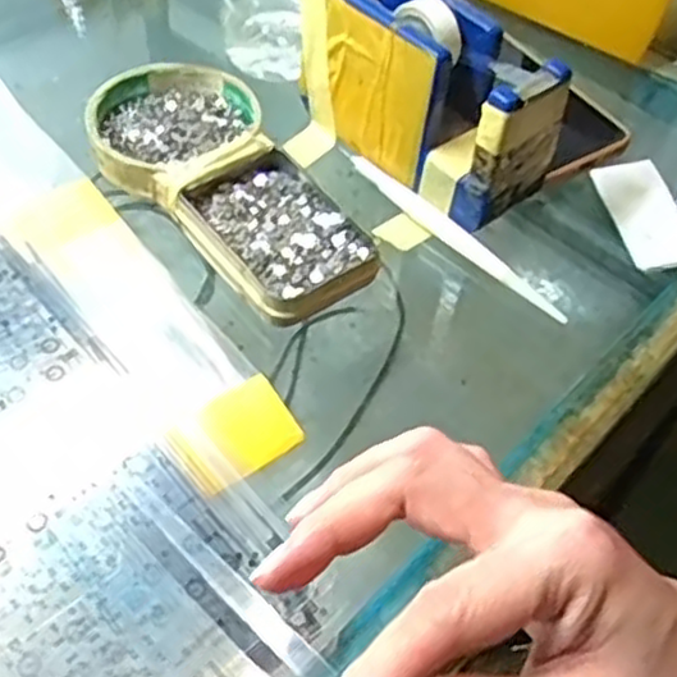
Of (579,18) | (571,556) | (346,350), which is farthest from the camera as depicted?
(346,350)

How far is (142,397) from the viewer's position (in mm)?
324

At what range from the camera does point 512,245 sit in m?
0.656

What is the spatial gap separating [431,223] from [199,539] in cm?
19.2

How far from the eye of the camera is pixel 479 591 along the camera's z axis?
0.219 m

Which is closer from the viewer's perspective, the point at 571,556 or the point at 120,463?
the point at 571,556

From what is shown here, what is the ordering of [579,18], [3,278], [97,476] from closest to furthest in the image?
[97,476], [3,278], [579,18]

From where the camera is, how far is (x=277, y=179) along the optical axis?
16.33 inches

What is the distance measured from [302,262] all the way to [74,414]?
0.119 metres

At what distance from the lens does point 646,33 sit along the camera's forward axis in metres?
0.517

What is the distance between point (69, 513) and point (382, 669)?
0.432 ft

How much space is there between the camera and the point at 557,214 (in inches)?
26.47

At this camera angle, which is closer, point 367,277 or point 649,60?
point 367,277

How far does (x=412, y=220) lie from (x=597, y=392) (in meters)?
0.120

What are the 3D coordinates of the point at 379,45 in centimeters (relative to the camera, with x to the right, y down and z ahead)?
(1.9, -13.4, 38.8)

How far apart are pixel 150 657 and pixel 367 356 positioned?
1.065 feet

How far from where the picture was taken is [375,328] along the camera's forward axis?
0.587 m

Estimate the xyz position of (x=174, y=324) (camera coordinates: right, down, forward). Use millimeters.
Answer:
(-66, -6, 348)

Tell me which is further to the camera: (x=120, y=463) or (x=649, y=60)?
(x=649, y=60)

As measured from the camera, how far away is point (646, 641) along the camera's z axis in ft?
0.722

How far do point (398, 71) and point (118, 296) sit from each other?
160 mm

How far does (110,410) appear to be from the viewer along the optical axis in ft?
1.050

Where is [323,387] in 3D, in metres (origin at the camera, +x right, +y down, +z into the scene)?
(-0.010, 0.032, 0.563)
